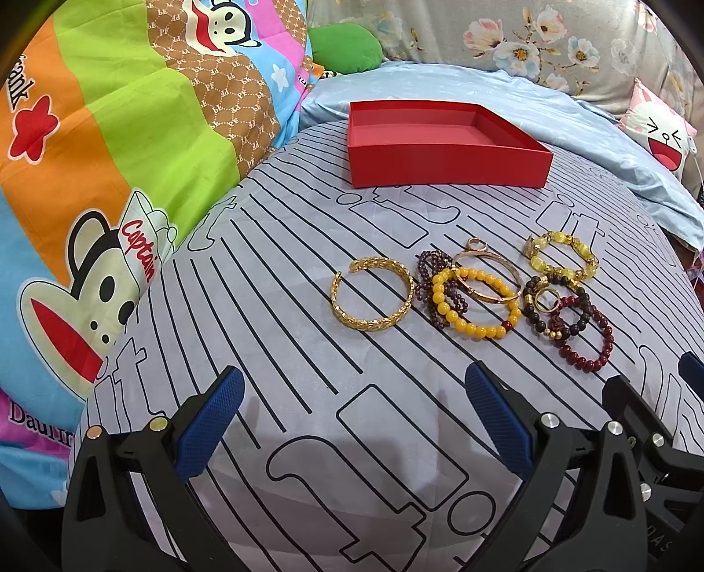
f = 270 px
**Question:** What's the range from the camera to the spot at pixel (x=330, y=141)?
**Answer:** 38.4 centimetres

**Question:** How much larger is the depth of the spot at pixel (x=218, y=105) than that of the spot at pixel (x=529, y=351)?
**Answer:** 15.3 centimetres

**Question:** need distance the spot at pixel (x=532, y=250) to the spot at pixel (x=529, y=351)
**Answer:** 9.4 centimetres

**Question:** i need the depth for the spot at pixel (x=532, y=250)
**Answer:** 19.0 centimetres

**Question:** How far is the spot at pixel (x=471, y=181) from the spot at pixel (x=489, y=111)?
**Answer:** 21.7 centimetres

